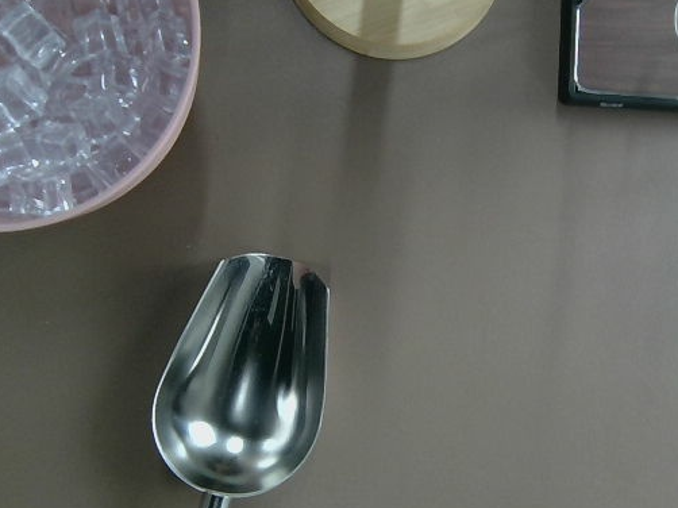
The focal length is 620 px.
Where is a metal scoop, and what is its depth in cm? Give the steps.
Pixel: (246, 380)
Edge pixels: (152, 406), (294, 470)
Apparent size = √((294 − 152)² + (470 − 406)²) = 156 px
Actual size ≈ 9.3 cm
Depth = focal length × actual size / apparent size = 620 × 9.3 / 156 = 37.0 cm
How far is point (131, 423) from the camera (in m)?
0.398
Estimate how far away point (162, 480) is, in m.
0.401
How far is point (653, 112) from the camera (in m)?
0.442
